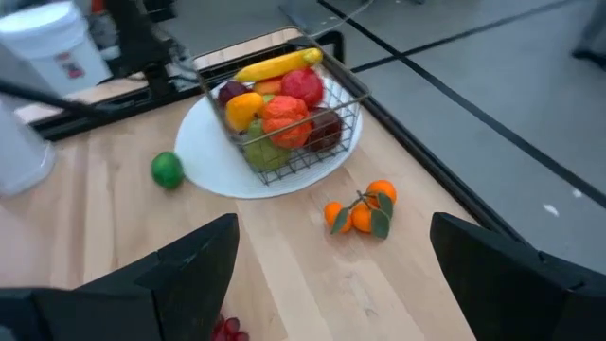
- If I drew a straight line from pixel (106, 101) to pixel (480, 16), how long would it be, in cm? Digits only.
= 297.9
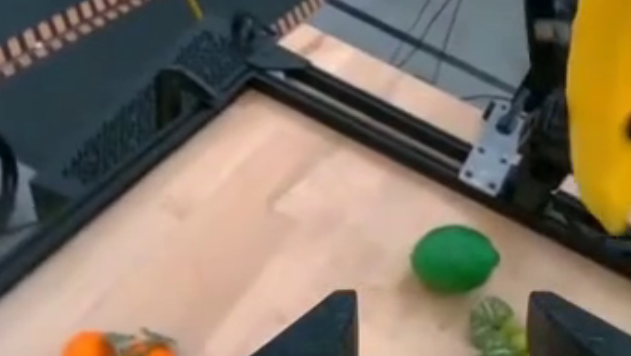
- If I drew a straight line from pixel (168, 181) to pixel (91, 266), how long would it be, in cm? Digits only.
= 12.4
